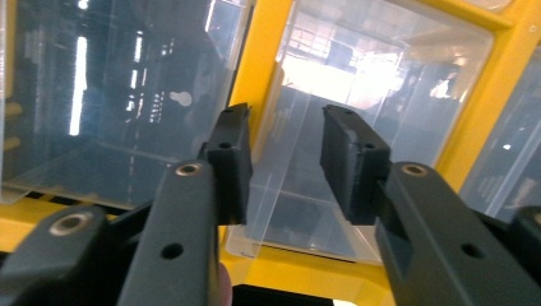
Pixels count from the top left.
- Tell me the distance from the camera to pixel (486, 68). Answer in a sentence.
- The distance from the camera to pixel (486, 68) comes out to 0.110 meters.
- For this image, determine the depth of pixel (526, 63). Answer in a sentence.
- Pixel (526, 63) sits 0.107 meters from the camera.
- Compute the norm of the vector from pixel (12, 115) to pixel (505, 82). Answer in a sentence.
- Pixel (505, 82) lies at a distance from pixel (12, 115) of about 0.188 meters.
- Camera-to-pixel (505, 82) range? Answer in a sentence.
- In camera coordinates, pixel (505, 82) has a depth of 0.109 meters.
- As seen in the photo, which lies farther from the camera: pixel (12, 115) or pixel (475, 171)? Answer in a sentence.
- Of pixel (12, 115) and pixel (475, 171), the one farther from the camera is pixel (475, 171).
- Give me the range from the camera to pixel (250, 72). Answer in a sentence.
- In this image, the depth of pixel (250, 72) is roughly 0.099 meters.
- what is distance of pixel (488, 83) to the camera
Answer in a sentence.
- In this image, the depth of pixel (488, 83) is roughly 0.109 meters.
- In the actual world, pixel (488, 83) is how far from pixel (526, 63)? Answer in a sentence.
- The actual distance between pixel (488, 83) and pixel (526, 63) is close to 0.015 meters.
